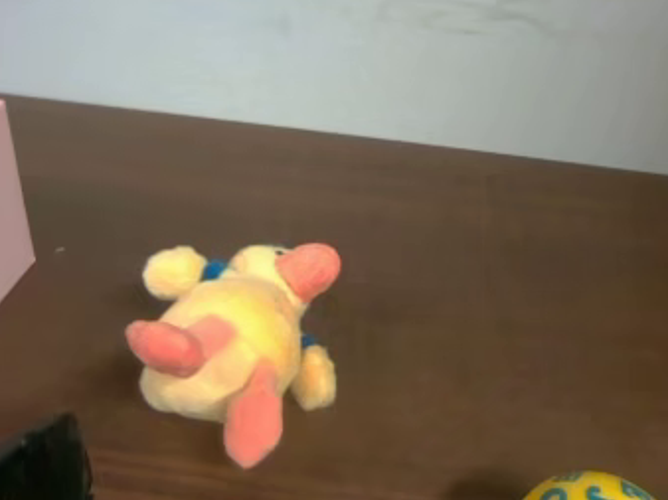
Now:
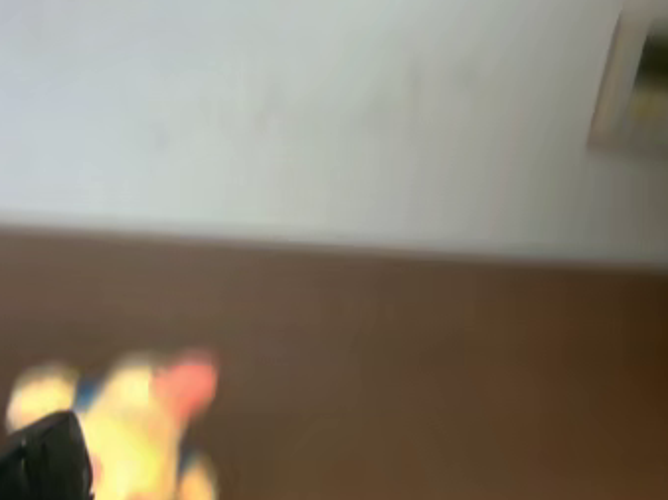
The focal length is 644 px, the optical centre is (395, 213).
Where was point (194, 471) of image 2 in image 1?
[316, 344]
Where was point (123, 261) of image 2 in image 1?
[246, 150]
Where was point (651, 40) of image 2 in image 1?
out of view
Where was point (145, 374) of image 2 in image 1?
[269, 252]
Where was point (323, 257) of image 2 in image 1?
[440, 159]
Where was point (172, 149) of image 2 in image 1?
[295, 40]
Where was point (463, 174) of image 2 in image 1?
[595, 79]
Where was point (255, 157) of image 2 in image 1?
[377, 51]
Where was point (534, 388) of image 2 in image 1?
[662, 304]
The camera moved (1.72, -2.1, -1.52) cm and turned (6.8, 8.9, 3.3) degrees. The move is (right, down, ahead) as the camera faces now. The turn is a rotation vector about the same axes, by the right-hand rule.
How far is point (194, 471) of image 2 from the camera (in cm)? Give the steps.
Match in image 1: (316, 344)
Lens distortion: small
With the camera's turn undone = (316, 344) rotated by (-6.8, -8.9, -3.3) degrees = (218, 439)
Disparity in y = 439 - 471 = -32 px
Pixels from centre = 439 - 213 = 226 px
Depth = (focal length * move down - pixels from centre * move ahead) / disparity = (644 * (-2.1) - 226 * (-1.52)) / (-32) = (-1352.4 - (-343.52)) / (-32) = -1008.88 / (-32) = 31.5 cm
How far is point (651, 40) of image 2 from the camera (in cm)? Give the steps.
Match in image 1: out of view, so can't triangulate
Depth by eye: about 61.4 cm
